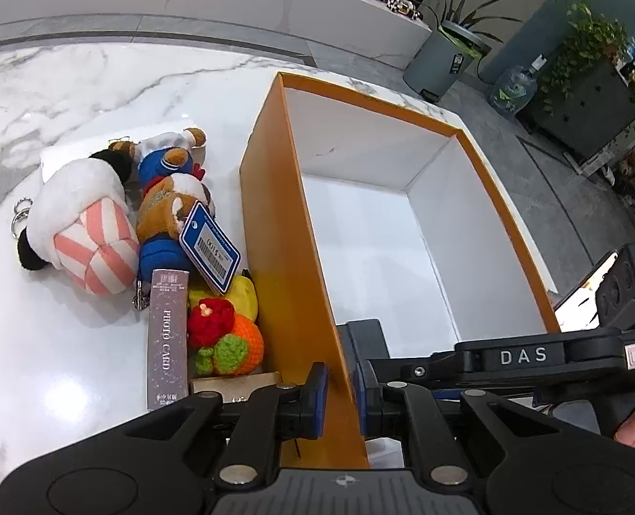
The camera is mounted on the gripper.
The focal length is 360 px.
**Depth of the point at 58,420 from the viewer?
[A] 4.1 inches [B] 6.7 inches**
[B]

**Depth of the orange box near 286,262 from the viewer?
[A] 8.1 inches [B] 4.7 inches [C] 1.5 inches [D] 2.7 inches**
[A]

**Depth of the small gold box near 235,384 from the viewer?
[A] 34.9 inches [B] 7.7 inches [C] 16.3 inches**
[B]

**Depth of the brown bear plush near 166,199 from the viewer?
[A] 30.3 inches [B] 8.2 inches [C] 58.2 inches [D] 15.7 inches**
[B]

